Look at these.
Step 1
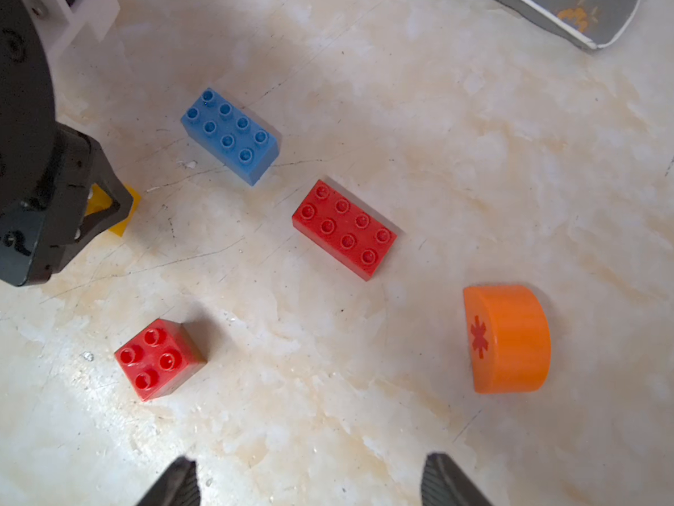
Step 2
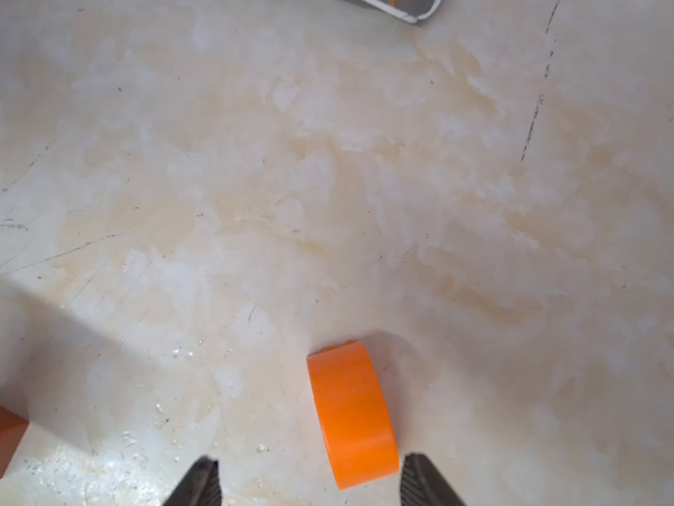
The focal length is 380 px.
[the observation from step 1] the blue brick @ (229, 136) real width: 1.4 inches
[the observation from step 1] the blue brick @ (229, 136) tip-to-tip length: 2.7 inches
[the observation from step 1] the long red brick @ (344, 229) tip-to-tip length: 2.5 inches
